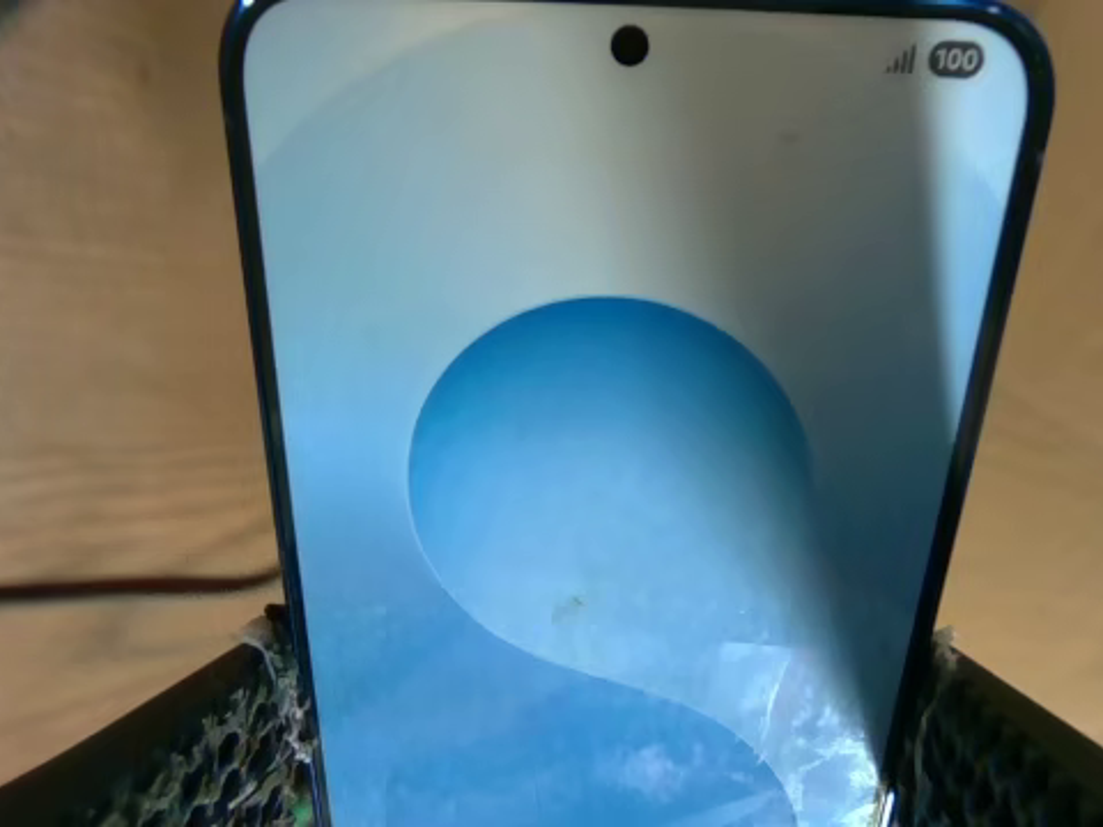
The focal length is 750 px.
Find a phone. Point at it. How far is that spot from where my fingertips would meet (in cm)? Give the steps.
Where the fingertips would meet: pixel (604, 678), depth ≈ 9.5 cm
Phone: pixel (635, 226), depth ≈ 7.5 cm
Ahead = object depth − fingertip depth = 7.5 − 9.5 = -2.0 cm
Right of the fingertips ≈ 0.3 cm
Down from the fingertips ≈ -5.3 cm
Distance = √(ahead² + right² + down²) = √((-2.0)² + 0.3² + (-5.3)²) = 5.7 cm
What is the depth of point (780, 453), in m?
0.082
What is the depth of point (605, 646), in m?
0.092
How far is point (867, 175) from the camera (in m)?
0.072
